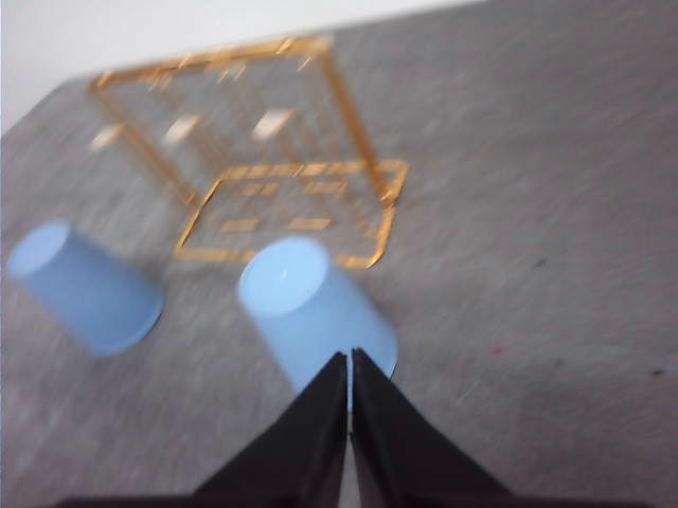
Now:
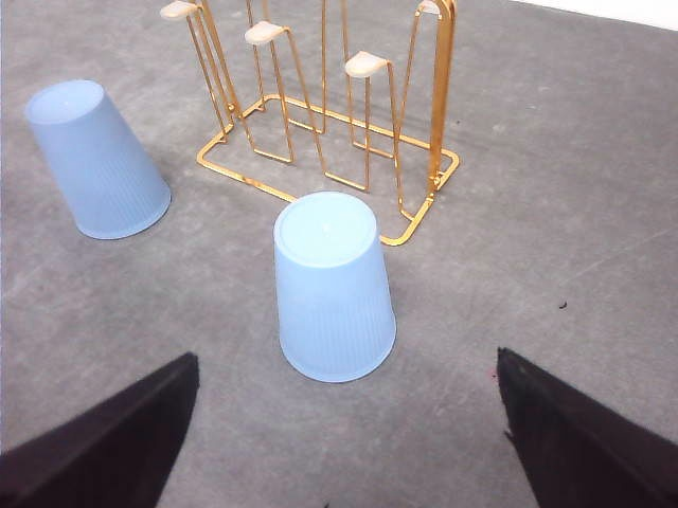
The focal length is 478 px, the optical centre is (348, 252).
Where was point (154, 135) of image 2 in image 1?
[134, 246]
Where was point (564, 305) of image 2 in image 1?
[541, 262]
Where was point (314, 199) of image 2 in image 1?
[271, 251]
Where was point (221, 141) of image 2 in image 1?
[193, 229]
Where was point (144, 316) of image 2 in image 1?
[170, 410]
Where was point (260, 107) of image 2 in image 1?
[216, 189]
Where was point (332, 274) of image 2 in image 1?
[304, 311]
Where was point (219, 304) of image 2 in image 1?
[232, 374]
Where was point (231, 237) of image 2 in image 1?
[226, 311]
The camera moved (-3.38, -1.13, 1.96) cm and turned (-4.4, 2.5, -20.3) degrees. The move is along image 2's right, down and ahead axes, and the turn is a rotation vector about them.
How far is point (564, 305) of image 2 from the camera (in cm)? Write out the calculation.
In image 1: (541, 262)
Lens distortion: small
Without the rotation = (541, 262) rotated by (4.4, -2.5, 20.3) degrees = (508, 288)
Parallax in x = 508 - 564 = -56 px
Pixels from centre = 508 - 348 = 160 px
Depth = (focal length * move right - pixels from centre * move ahead) / parallax = (478 * (-3.38) - 160 * 1.96) / (-56) = (-1615.64 - 313.6) / (-56) = -1929.24 / (-56) = 34.5 cm
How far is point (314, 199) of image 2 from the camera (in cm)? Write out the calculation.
In image 1: (271, 251)
Lens distortion: small
Without the rotation = (271, 251) rotated by (4.4, -2.5, 20.3) degrees = (261, 184)
Parallax in x = 261 - 314 = -53 px
Pixels from centre = 261 - 348 = -87 px
Depth = (focal length * move right - pixels from centre * move ahead) / parallax = (478 * (-3.38) - (-87) * 1.96) / (-53) = (-1615.64 - (-170.52)) / (-53) = -1445.12 / (-53) = 27.3 cm
